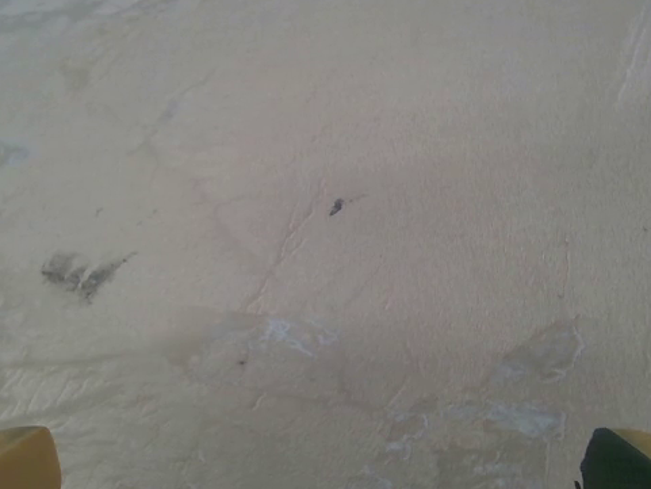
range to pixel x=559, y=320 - 6 inches
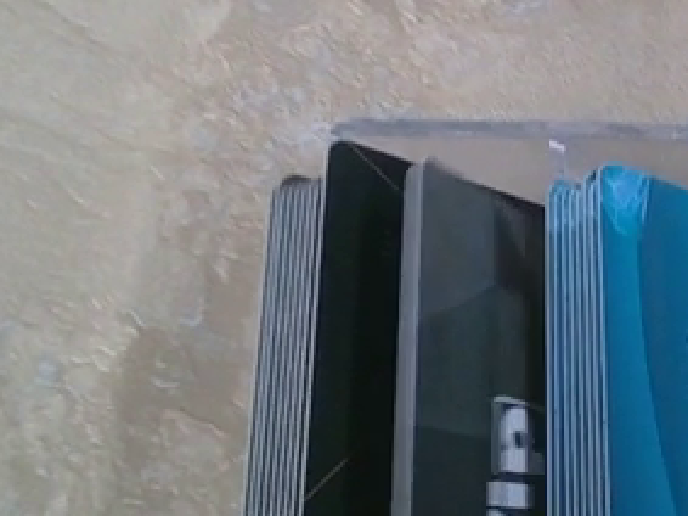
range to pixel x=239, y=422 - 8 inches
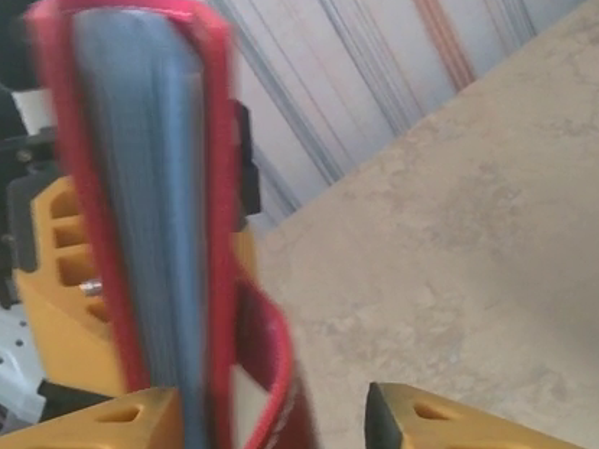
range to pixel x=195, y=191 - 3 inches
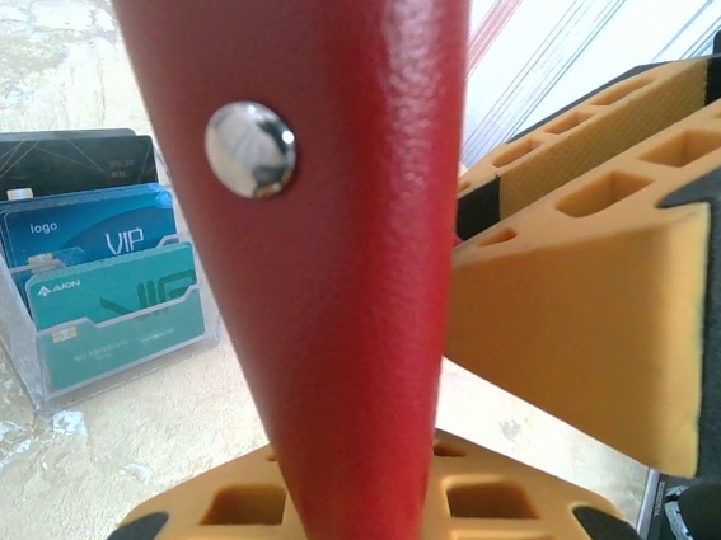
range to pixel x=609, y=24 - 24 inches
